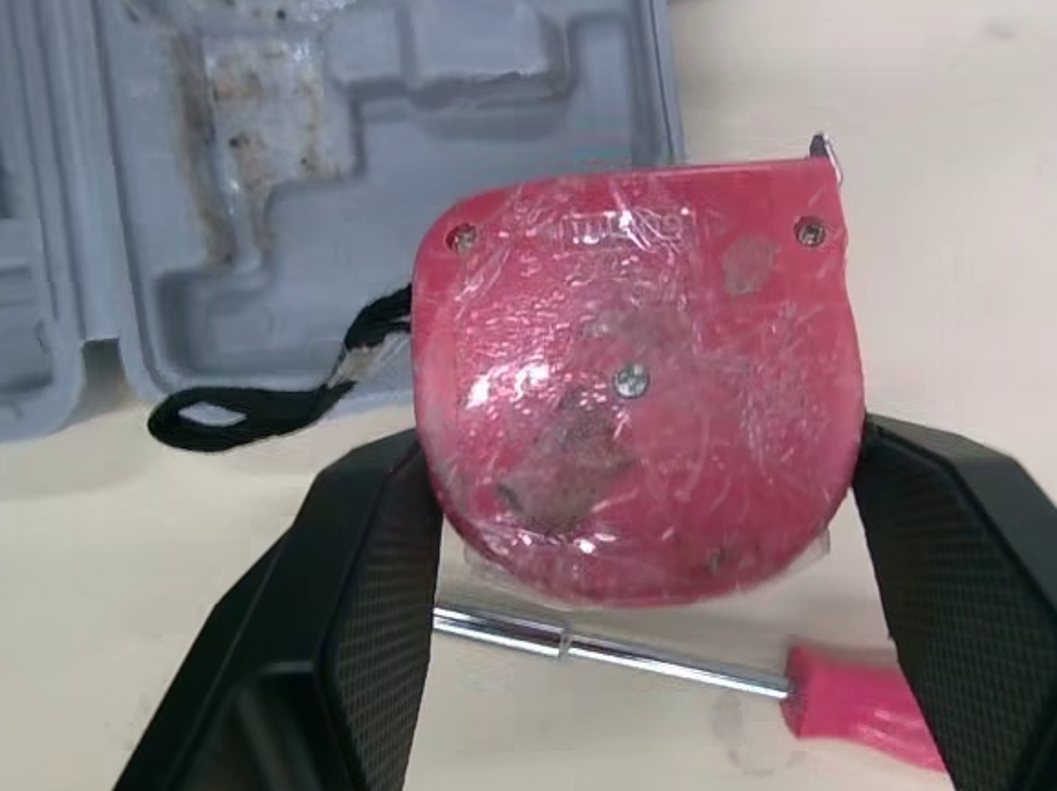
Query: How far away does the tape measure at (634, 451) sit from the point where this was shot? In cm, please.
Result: 8.8 centimeters or so.
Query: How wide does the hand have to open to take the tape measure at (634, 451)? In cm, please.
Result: About 5.6 centimeters, judging by the image.
